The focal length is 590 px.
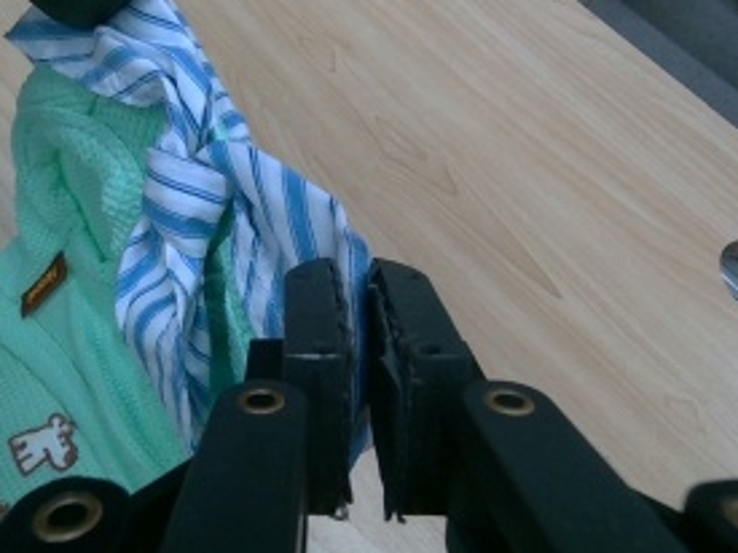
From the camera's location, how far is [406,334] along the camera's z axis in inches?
3.18

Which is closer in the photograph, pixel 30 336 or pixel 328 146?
pixel 30 336

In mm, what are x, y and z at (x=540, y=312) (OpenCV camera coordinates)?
(79, 17, 284)

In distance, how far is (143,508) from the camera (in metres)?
0.059

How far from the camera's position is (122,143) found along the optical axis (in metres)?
0.139

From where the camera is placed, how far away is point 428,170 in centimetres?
30.8

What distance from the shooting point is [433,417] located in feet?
0.253

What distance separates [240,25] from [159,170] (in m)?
0.265

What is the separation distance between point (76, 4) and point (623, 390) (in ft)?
0.855

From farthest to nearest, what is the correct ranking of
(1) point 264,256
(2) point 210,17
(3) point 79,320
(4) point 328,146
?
1. (2) point 210,17
2. (4) point 328,146
3. (3) point 79,320
4. (1) point 264,256

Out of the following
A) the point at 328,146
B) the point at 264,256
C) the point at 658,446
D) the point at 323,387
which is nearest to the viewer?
the point at 323,387

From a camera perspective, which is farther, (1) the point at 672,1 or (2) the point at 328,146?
(1) the point at 672,1

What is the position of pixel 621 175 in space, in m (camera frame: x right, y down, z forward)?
(0.137, -0.055, 0.337)

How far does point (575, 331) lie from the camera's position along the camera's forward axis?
0.931 feet

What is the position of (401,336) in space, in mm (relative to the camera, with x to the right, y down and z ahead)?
(4, 8, 81)

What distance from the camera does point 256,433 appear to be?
0.063 meters

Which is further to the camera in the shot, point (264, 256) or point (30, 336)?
point (30, 336)

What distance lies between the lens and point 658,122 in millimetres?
364

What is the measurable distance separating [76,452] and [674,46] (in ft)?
4.849

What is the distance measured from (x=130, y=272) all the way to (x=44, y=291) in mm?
143

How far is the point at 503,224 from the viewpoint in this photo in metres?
0.303

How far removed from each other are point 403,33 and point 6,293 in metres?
0.261
